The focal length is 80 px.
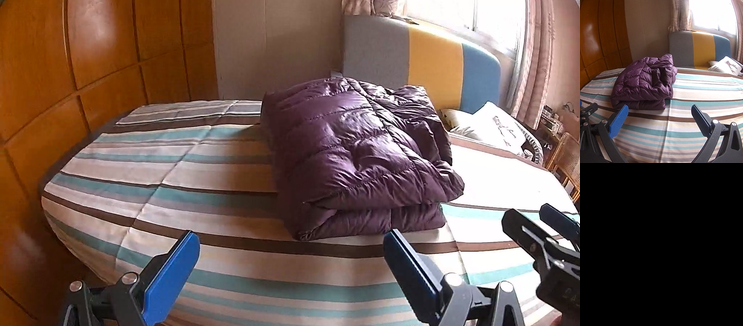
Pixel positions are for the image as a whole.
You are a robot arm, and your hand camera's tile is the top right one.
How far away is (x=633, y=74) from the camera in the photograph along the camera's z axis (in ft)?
0.817

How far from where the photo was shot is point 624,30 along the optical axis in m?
1.269

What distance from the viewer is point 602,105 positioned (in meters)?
0.256

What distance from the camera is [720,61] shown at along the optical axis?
715mm

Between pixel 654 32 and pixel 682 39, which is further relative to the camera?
pixel 654 32

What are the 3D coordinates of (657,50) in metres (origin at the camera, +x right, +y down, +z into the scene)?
(-0.089, -0.628, 1.497)

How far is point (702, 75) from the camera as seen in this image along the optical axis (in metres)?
0.398

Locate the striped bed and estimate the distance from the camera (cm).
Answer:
[710, 95], 26.2 cm

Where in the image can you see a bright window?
(713,15)

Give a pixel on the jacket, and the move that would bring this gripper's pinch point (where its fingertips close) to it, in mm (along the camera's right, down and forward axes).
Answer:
(645, 82), offset (-45, -36, 87)

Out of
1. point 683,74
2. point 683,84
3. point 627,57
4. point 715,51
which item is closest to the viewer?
point 683,84

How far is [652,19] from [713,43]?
118.8cm

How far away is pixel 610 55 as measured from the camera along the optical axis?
1.094m

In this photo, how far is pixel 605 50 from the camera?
0.964 meters

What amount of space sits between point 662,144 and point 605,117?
0.217 meters

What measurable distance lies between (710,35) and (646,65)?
1235 millimetres

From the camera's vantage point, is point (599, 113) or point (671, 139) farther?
point (599, 113)

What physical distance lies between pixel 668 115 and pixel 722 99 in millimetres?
237

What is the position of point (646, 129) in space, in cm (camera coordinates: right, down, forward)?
(-3.7, 12.3, 16.7)

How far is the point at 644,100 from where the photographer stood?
0.748 feet
